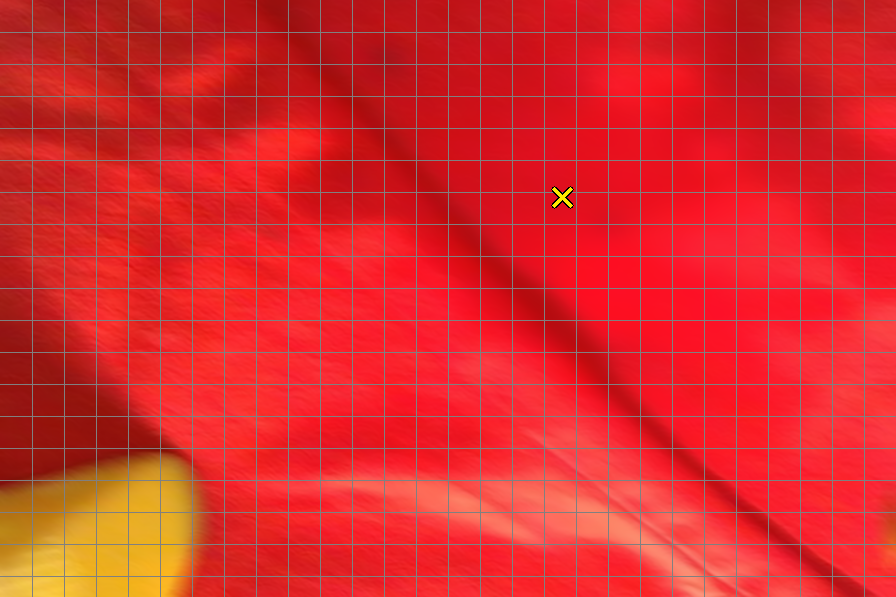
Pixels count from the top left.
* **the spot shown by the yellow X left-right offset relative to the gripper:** Right: 0.003 m
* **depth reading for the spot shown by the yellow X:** 0.099 m
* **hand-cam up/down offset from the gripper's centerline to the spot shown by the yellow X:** Up: 0.034 m
